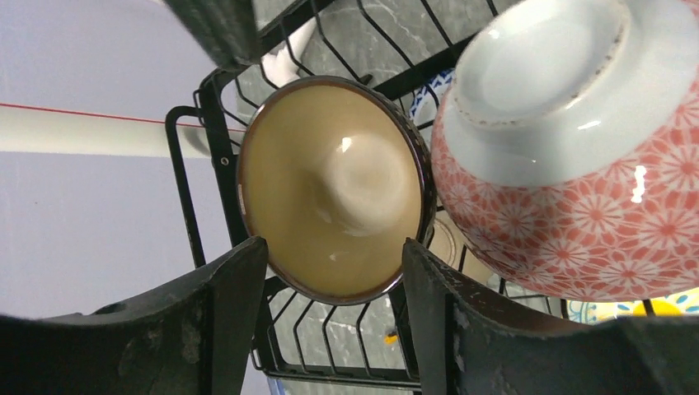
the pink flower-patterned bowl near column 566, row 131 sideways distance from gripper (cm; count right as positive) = 6.3
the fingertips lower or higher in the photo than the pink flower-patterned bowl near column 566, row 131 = lower
